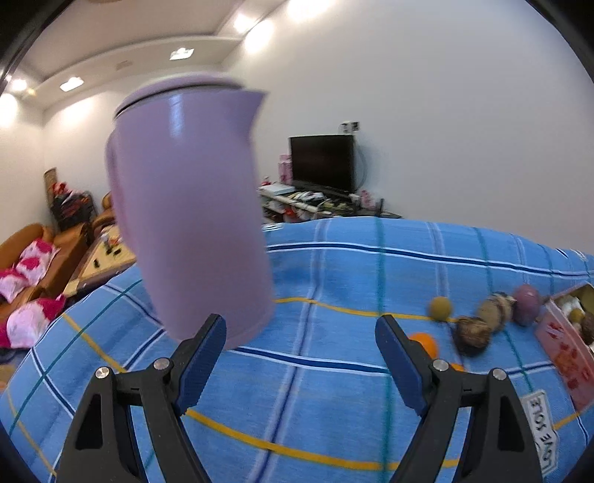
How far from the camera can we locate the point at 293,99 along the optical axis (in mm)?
1931

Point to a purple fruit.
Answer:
(526,299)

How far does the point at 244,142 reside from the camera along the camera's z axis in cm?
15.2

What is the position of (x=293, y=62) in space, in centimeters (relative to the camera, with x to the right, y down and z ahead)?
(-5.6, -196.7, 169.5)

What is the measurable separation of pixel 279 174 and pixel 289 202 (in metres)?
0.72

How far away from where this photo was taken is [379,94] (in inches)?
47.90

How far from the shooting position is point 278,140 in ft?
7.81

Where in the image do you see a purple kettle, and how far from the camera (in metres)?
(193, 208), 0.140 metres

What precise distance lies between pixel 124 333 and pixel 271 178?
2793 mm

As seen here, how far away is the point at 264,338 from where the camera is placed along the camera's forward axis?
206 millimetres

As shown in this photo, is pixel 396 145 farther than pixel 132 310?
Yes

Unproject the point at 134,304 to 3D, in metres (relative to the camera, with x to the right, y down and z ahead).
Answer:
(-0.195, 0.057, 0.215)

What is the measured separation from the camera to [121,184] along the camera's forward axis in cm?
13.0

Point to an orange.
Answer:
(423, 344)

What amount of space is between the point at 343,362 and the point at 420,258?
6.24 inches

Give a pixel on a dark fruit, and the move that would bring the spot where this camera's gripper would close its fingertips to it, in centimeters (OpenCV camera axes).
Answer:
[473,331], offset (16.0, 3.5, 2.5)

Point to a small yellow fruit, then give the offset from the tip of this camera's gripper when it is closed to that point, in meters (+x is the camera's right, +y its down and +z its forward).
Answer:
(440,307), offset (0.147, 0.019, 0.071)

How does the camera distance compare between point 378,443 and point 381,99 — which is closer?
point 378,443

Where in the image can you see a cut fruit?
[496,308]

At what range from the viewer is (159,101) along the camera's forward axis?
102 millimetres

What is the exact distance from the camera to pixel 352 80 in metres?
1.32

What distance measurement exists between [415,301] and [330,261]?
4.34 inches

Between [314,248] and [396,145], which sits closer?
[314,248]
